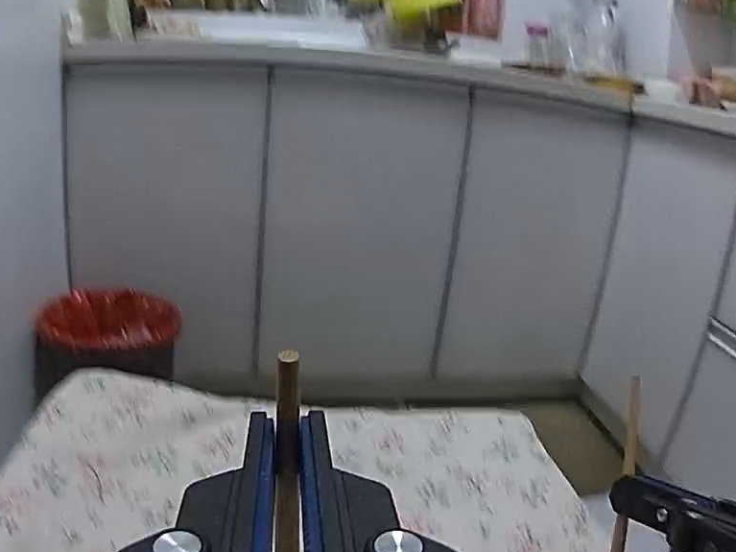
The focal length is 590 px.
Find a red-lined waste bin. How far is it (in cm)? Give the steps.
Location: (113, 324)
Edges: (35, 350), (181, 323)
Apparent span = sqrt((181 - 35)^2 + (350 - 323)^2) = 148 px
True span: about 26.4 cm
Distance from the camera = focal length * true span / apparent span = 590 * 26.4 / 148 = 105.2 cm
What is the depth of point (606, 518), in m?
0.98
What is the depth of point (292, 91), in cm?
108.5
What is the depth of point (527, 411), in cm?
134.7
